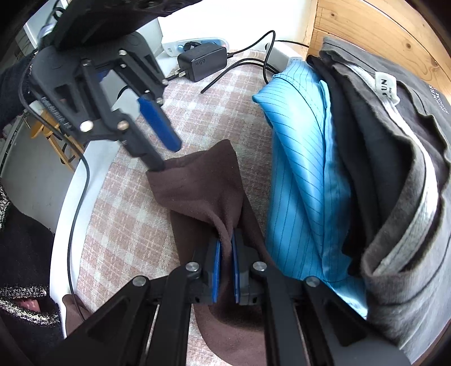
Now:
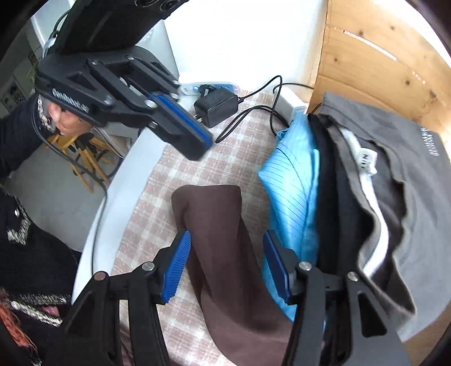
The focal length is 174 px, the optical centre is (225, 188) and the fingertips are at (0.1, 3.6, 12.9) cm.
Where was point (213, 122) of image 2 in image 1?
[199, 76]
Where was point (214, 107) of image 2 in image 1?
[200, 57]
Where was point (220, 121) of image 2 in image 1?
[207, 75]
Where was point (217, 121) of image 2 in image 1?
[203, 76]
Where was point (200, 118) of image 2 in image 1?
[184, 71]
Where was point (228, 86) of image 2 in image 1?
[216, 41]
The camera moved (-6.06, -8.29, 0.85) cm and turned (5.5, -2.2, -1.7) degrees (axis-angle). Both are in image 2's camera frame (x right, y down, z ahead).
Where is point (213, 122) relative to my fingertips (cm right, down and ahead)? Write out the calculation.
In image 1: (199, 76)
Lens distortion: too large to triangulate
Estimated depth ≈ 26.6 cm
Right of the camera ≈ -1.8 cm
Down from the camera ≈ -10.6 cm
Offset = (right, down, depth) - fingertips = (-1.8, -10.6, 26.6) - (0.1, 3.6, 12.9) = (-1.9, -14.2, 13.7) cm
Is that point where the fingertips would close? no
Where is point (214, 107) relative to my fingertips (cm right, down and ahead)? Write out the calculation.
In image 1: (200, 57)
Lens distortion: too large to triangulate
Estimated depth ≈ 24.7 cm
Right of the camera ≈ -1.6 cm
Down from the camera ≈ -12.5 cm
Offset = (right, down, depth) - fingertips = (-1.6, -12.5, 24.7) - (0.1, 3.6, 12.9) = (-1.7, -16.1, 11.8) cm
Is that point where the fingertips would close? no
